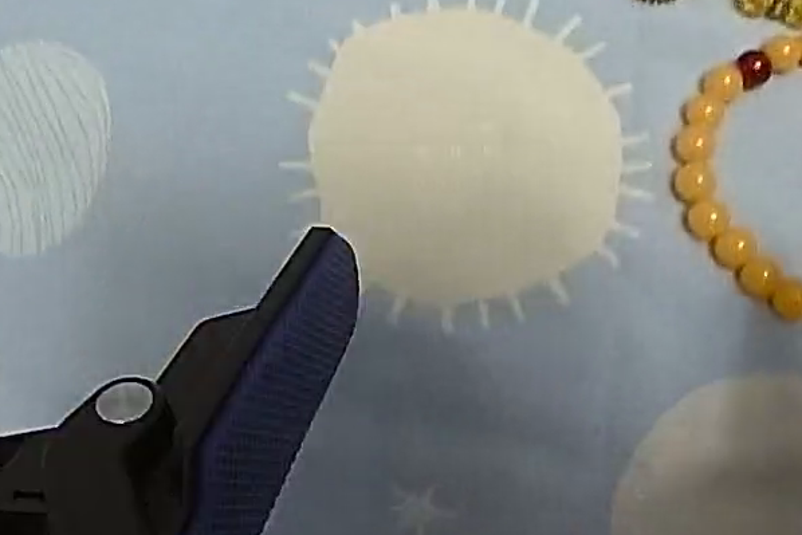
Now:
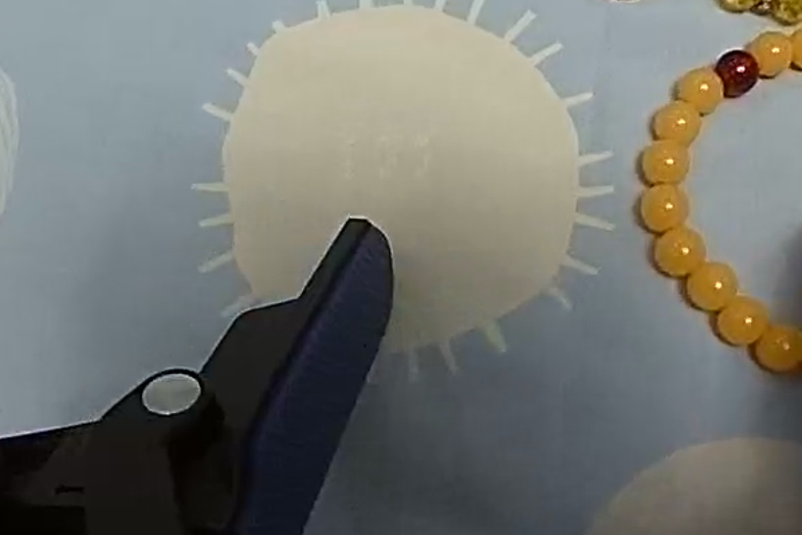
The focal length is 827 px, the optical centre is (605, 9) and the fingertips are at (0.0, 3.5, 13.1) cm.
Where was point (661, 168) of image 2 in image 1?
[691, 148]
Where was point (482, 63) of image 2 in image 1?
[536, 59]
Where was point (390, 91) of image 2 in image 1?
[458, 83]
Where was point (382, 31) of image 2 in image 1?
[448, 30]
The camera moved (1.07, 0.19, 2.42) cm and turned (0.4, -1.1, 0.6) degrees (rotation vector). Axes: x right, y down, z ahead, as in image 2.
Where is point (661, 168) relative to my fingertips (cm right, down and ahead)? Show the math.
In image 1: (691, 148)
Lens distortion: small
Corrected for the turn = (691, 148) rotated by (-0.4, 1.1, -0.6) degrees = (709, 153)
Disparity in x = 709 − 661 = 48 px
Pixels from centre = 709 − 605 = 104 px
Depth = (focal length × move right − pixels from centre × move ahead) ÷ disparity = (827 × 1.07 − 104 × 2.42) ÷ 48 = (884.89 − 251.68) ÷ 48 = 633.21 ÷ 48 = 13.2 cm
Right of the camera = (x − centre x) × depth ÷ focal length = (661 − 605) × 13.2 ÷ 827 = 0.9 cm
Down from the camera = (y − centre y) × depth ÷ focal length = (168 − 9) × 13.2 ÷ 827 = 2.5 cm
From the fingertips = (right, down, depth) − fingertips = (0.9, 2.5, 13.2) − (0.0, 3.5, 13.1) = (0.9, -1.0, 0.1) cm
Would closing now pinch that exact spot? yes
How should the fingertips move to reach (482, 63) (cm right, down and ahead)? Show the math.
In image 1: (536, 59)
Lens distortion: small
Corrected for the turn = (536, 59) rotated by (-0.4, 1.1, -0.6) degrees = (552, 65)
Disparity in x = 552 − 482 = 70 px
Pixels from centre = 552 − 605 = -53 px
Depth = (focal length × move right − pixels from centre × move ahead) ÷ disparity = (827 × 1.07 − (-53) × 2.42) ÷ 70 = (884.89 − (-128.26)) ÷ 70 = 1013.15 ÷ 70 = 14.5 cm
Right of the camera = (x − centre x) × depth ÷ focal length = (482 − 605) × 14.5 ÷ 827 = -2.2 cm
Down from the camera = (y − centre y) × depth ÷ focal length = (63 − 9) × 14.5 ÷ 827 = 0.9 cm
From the fingertips = (right, down, depth) − fingertips = (-2.2, 0.9, 14.5) − (0.0, 3.5, 13.1) = (-2.2, -2.6, 1.4) cm
Would closing now pinch that exact spot? no
